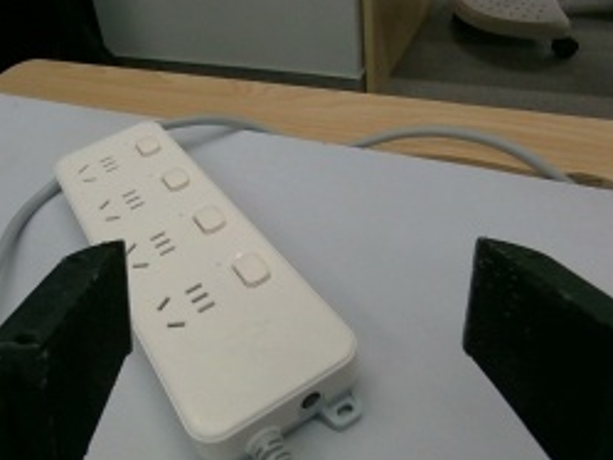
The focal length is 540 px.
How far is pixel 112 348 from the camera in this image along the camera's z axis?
0.086 metres

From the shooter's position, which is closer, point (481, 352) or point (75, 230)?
point (481, 352)

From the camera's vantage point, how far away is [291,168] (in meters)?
0.329

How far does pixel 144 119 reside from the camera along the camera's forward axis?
393 mm

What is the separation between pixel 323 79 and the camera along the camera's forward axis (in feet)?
5.108

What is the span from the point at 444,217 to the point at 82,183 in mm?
197

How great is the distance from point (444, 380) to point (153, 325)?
11.8 cm

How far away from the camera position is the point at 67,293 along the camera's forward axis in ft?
0.248

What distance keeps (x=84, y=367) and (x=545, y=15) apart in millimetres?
1759

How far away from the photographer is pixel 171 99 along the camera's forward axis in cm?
45.0

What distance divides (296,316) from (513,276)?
0.419ft

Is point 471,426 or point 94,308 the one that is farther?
point 471,426

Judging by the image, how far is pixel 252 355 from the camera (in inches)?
7.80

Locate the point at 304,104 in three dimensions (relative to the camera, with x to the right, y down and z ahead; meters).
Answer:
(-0.003, -0.098, 0.421)

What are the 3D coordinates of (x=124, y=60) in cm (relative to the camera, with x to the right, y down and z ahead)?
(-61.1, -56.9, 174.6)

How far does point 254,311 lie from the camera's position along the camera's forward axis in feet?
0.697

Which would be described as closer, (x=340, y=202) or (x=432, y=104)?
(x=340, y=202)

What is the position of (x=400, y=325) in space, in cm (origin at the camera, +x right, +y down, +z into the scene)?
(4.0, 4.2, 23.7)

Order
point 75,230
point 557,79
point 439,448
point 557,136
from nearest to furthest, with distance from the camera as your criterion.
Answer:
point 439,448 → point 75,230 → point 557,136 → point 557,79

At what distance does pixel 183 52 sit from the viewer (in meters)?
1.650

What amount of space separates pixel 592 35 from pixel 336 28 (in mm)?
799

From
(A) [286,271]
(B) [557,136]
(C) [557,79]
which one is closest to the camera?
(A) [286,271]

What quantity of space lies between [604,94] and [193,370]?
1532 mm
